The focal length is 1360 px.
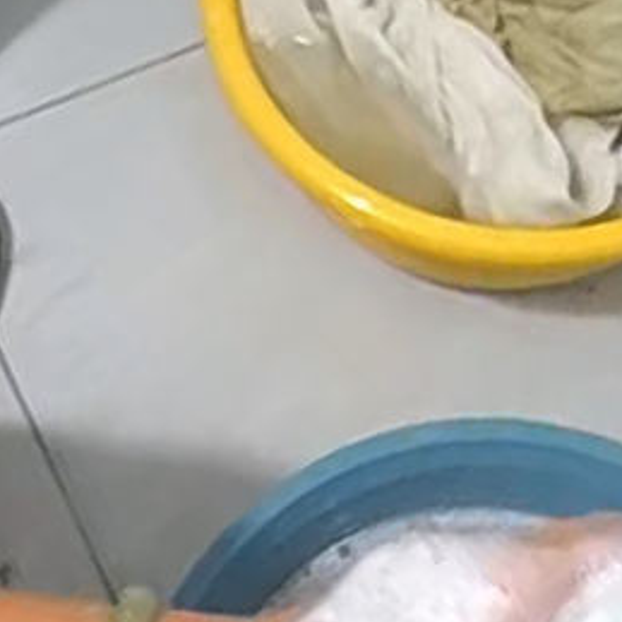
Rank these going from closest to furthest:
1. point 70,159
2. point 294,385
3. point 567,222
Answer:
point 567,222
point 294,385
point 70,159

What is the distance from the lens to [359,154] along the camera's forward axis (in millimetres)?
798

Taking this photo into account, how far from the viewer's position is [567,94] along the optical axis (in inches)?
28.63

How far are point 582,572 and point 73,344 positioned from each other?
1.885 ft

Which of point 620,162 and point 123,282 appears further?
point 123,282

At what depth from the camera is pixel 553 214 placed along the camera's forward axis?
71.4 centimetres

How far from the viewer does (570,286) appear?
2.799 feet

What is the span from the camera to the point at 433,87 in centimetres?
75.5

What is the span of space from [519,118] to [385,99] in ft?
0.280

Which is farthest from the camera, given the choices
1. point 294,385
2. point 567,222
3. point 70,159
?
point 70,159

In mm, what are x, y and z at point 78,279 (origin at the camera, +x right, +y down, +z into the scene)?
(-143, -19, 849)

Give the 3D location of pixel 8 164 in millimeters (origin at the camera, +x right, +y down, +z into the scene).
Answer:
(-193, -93, 889)

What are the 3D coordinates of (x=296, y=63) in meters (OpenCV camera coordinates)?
(-0.008, -0.140, 0.790)

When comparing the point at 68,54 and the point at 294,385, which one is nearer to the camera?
the point at 294,385

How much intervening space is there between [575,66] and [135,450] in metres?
0.327

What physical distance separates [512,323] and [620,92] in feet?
0.576

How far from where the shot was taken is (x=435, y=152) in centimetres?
77.5

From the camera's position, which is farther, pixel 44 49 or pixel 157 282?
pixel 44 49

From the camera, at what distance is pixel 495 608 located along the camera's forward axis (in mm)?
277

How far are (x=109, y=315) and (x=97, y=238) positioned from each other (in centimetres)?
5.6

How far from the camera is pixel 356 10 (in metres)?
0.777

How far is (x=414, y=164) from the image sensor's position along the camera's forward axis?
78.7 centimetres

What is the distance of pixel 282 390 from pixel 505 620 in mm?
530
